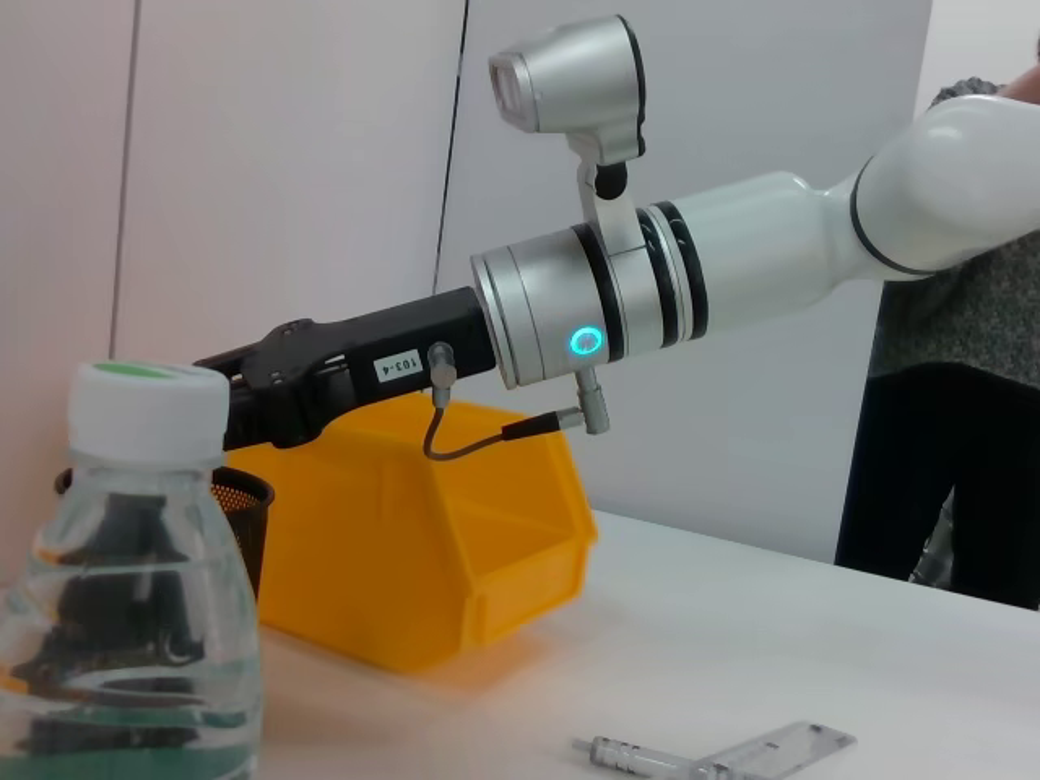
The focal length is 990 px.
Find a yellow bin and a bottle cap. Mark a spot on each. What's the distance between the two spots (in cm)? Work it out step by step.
Yellow bin: at (407, 561), depth ≈ 47.8 cm
Bottle cap: at (135, 413), depth ≈ 20.1 cm
Offset across the image ≈ 8.1 cm
Depth offset = 47.8 - 20.1 = 27.7 cm
Total distance = sqrt(offset across the image^2 + depth offset^2) = sqrt(8.1^2 + 27.7^2) = 28.9 cm
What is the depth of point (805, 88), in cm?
83.5
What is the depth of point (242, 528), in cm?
39.4
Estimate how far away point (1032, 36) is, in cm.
206.3
